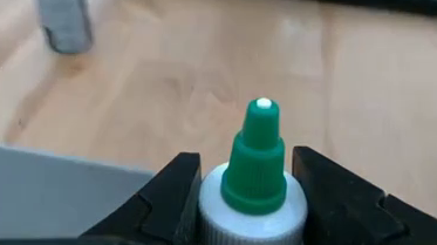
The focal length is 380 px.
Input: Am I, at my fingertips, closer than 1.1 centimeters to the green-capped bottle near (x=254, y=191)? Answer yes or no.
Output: No.
